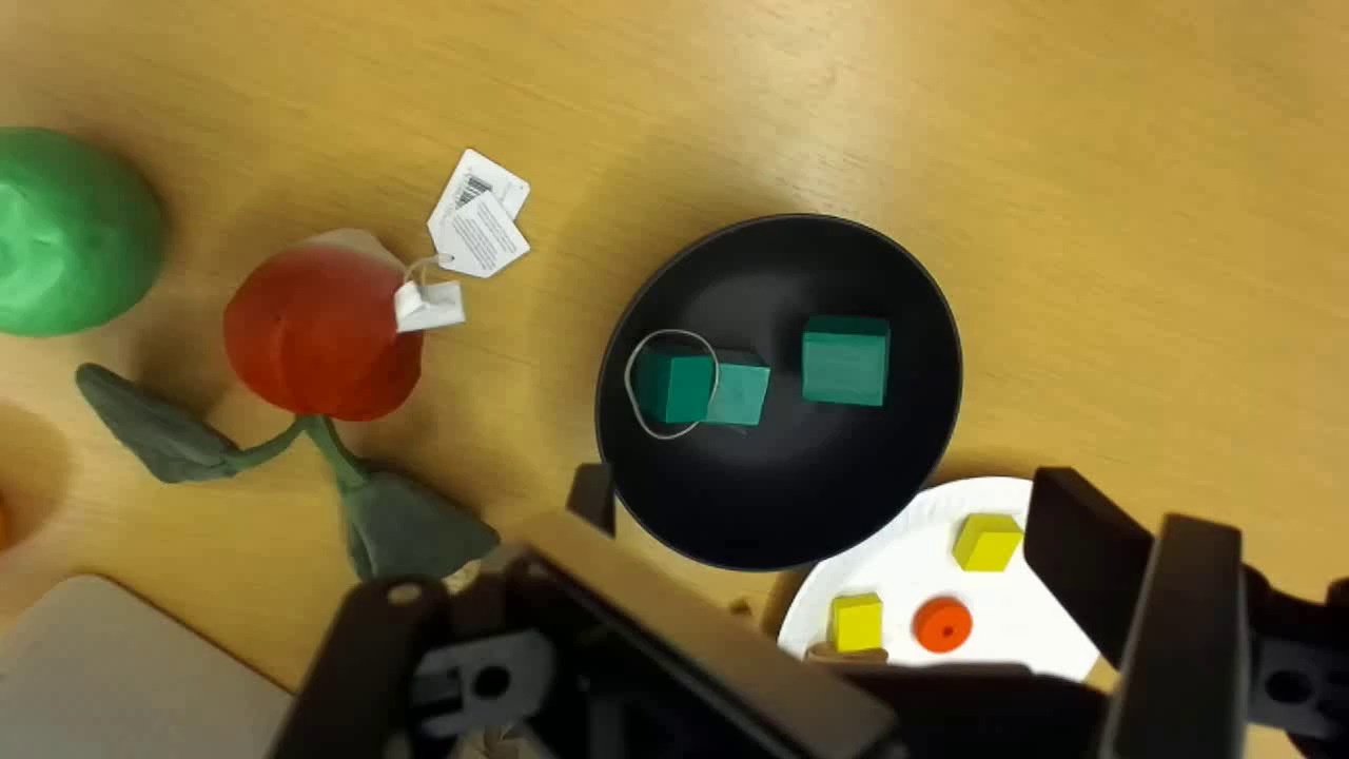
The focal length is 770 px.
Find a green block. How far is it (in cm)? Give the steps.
Position in the image: (845, 341)
Edges: (841, 403), (847, 316)
Apparent span = sqrt((847 - 841)^2 + (403 - 316)^2) = 87 px
Real span ≈ 4.3 cm
Distance from the camera = focal length * real span / apparent span = 770 * 4.3 / 87 = 38.1 cm
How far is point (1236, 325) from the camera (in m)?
0.444
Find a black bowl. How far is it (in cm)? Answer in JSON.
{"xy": [761, 497], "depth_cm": 41.3}
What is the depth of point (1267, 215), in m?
0.423
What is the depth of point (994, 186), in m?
0.393
